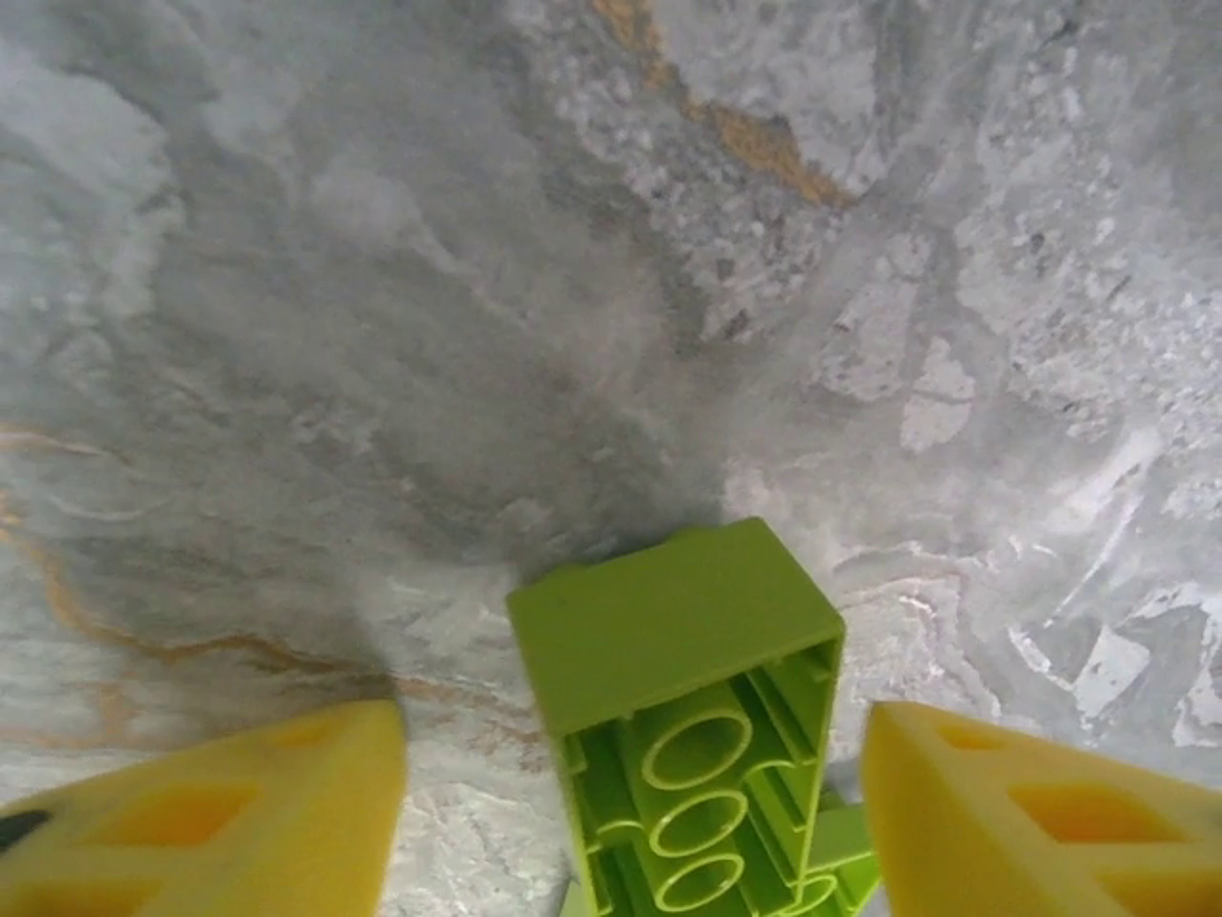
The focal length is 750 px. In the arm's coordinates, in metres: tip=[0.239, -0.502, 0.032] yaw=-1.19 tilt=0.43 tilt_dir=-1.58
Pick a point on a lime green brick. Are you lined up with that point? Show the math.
Lime green brick: at (669, 698)
Where the gripper would land: (630, 741)
Offset right in the picture ~ -0.001 m
Offset up in the picture ~ 0.022 m
Picture right, in the arm's axes = (cos(yaw), sin(yaw)) = (cos(-1.19), sin(-1.19)) = (0.372, -0.928)
Picture up, in the arm's axes = (-sin(yaw), cos(yaw)) = (0.928, 0.372)
Move = offset right * picture right + offset up * picture up = -0.001 * (0.372, -0.928) + 0.022 * (0.928, 0.372) = (0.020, 0.009) m
Target = tip + move = (0.239, -0.502) + (0.020, 0.009) = (0.259, -0.493) m
Distance to move = sqrt(0.020**2 + 0.009**2) = 0.022 m
Lined up (within 0.02 m)? 0.022 >= 0.02, so no
